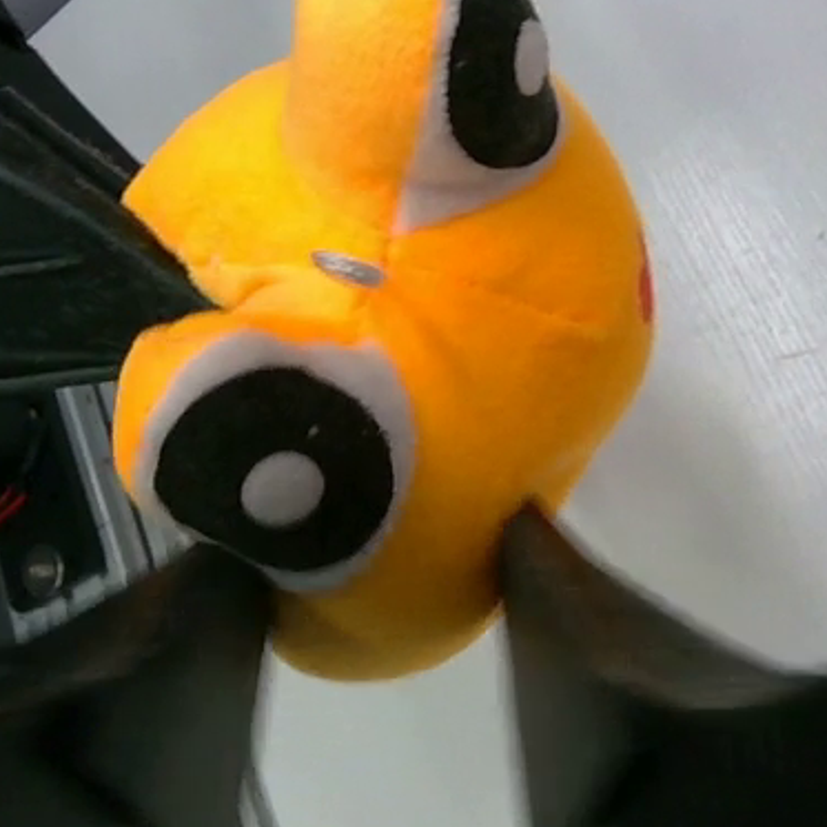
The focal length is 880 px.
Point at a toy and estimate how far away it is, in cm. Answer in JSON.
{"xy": [402, 218], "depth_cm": 11.5}
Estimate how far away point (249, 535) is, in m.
0.111
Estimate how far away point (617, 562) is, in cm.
36.0
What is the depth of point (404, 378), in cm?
11.5
